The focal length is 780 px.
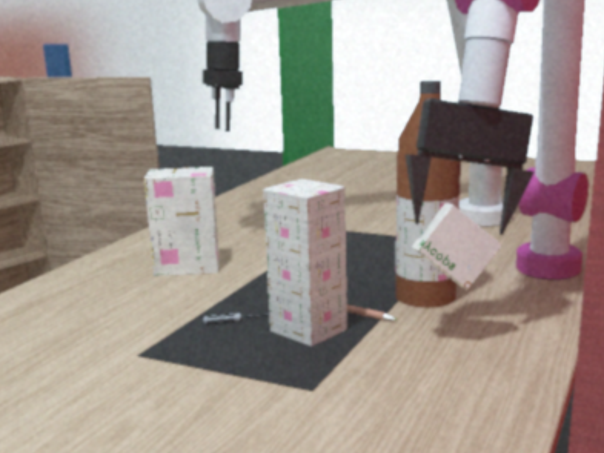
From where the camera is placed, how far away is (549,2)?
1.098m

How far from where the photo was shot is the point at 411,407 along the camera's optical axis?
830mm

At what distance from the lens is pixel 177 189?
48.43 inches

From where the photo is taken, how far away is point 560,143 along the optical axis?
45.21 inches

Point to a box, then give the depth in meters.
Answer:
(182, 221), 1.245 meters

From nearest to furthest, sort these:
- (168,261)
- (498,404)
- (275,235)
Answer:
(498,404), (275,235), (168,261)

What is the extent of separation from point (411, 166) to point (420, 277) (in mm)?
217

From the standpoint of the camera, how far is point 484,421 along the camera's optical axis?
0.799m

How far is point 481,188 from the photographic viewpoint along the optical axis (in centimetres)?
148.1

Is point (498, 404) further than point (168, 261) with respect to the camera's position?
No

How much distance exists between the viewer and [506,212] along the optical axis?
3.136 feet

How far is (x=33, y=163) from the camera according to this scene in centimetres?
243.9

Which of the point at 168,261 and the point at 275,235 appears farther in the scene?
the point at 168,261

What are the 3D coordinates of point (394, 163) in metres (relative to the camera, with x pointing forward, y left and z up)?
(2.079, -0.245, 0.167)

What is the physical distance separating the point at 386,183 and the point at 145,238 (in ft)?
2.101

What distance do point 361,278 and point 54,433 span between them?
22.38 inches

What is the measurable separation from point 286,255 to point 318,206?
0.079 metres

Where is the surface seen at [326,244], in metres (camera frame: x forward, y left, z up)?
(0.972, -0.031, -0.023)
